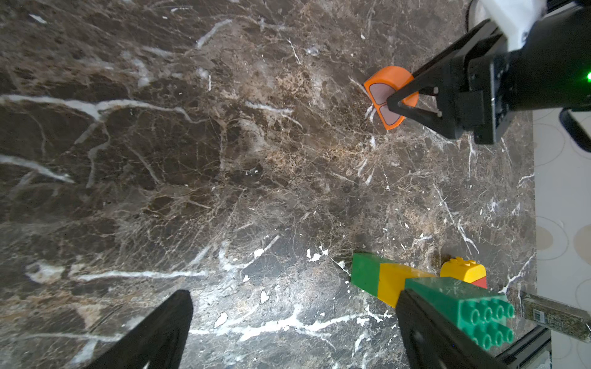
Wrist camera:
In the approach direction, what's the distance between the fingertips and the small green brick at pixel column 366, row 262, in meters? 0.099 m
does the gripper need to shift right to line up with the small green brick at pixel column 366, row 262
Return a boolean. true
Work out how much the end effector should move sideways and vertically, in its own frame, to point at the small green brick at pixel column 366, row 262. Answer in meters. right: 0.079 m / down: 0.080 m
